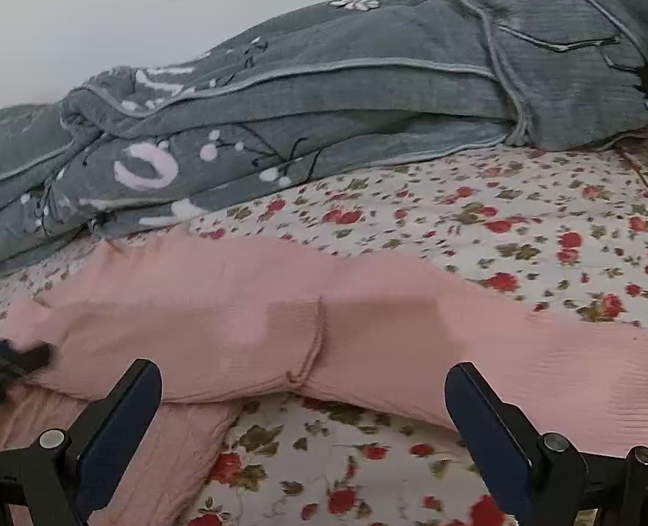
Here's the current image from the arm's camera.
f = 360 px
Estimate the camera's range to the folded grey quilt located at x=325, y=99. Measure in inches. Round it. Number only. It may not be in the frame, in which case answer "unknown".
15

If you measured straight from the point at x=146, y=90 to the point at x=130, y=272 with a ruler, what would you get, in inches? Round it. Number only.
13

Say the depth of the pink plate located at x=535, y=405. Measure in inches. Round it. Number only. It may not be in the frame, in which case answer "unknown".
unknown

